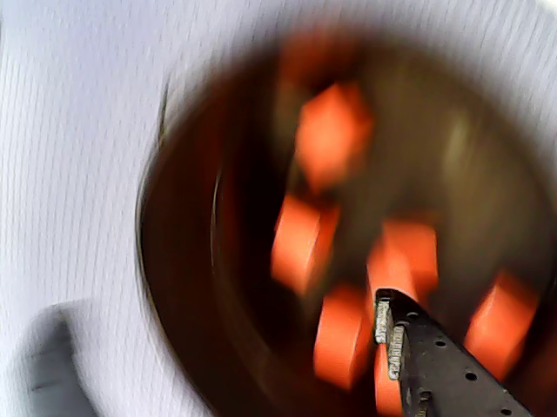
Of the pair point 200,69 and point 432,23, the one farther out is point 200,69.
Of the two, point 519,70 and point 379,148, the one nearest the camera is point 519,70.
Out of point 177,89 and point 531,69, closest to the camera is point 531,69.
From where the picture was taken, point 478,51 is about 21.6 centimetres away.
